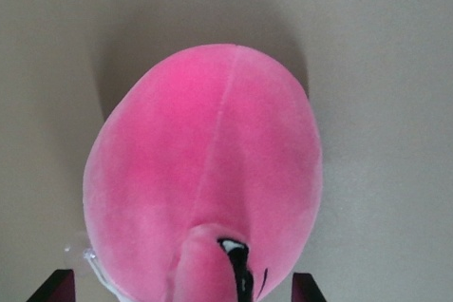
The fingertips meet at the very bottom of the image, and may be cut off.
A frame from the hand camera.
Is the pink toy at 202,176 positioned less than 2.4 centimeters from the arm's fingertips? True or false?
false
